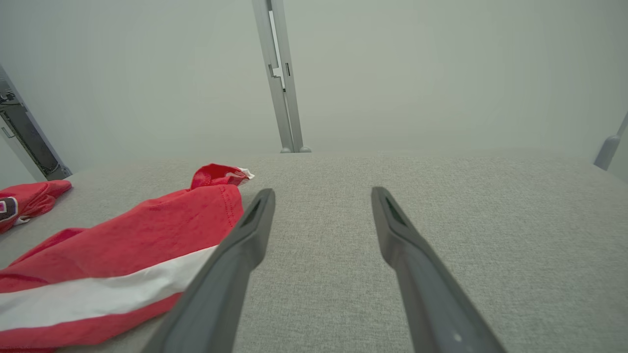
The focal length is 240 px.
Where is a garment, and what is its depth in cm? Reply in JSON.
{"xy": [103, 277], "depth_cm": 19.6}
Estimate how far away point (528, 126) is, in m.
0.673
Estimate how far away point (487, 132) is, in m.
0.699
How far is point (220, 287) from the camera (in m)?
0.063
